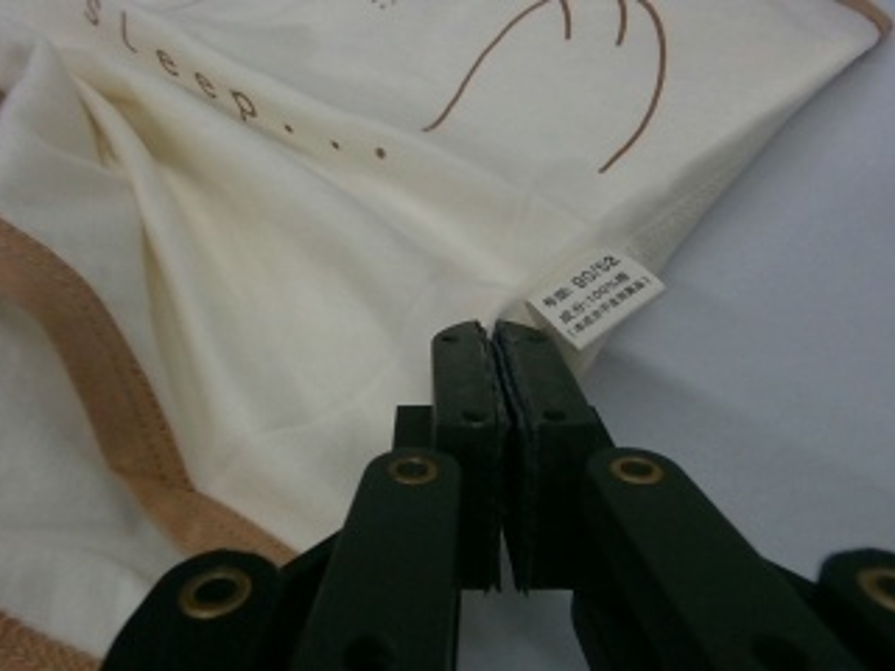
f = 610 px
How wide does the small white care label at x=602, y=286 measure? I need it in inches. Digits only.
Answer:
0.5
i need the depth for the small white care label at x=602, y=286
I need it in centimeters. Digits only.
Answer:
9.8
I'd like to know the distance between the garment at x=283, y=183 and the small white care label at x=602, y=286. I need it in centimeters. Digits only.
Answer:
7.4
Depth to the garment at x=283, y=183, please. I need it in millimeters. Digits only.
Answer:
133
